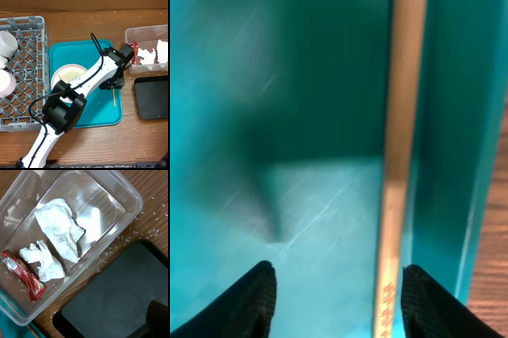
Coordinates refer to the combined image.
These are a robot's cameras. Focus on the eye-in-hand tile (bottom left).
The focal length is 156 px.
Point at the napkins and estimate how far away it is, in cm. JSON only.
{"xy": [59, 228], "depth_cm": 32.8}
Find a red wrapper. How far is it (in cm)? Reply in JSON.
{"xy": [24, 273], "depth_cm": 36.6}
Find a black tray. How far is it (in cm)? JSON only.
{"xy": [130, 295], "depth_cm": 33.7}
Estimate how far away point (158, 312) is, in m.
0.083
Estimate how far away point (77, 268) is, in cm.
35.6
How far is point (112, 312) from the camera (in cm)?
35.1
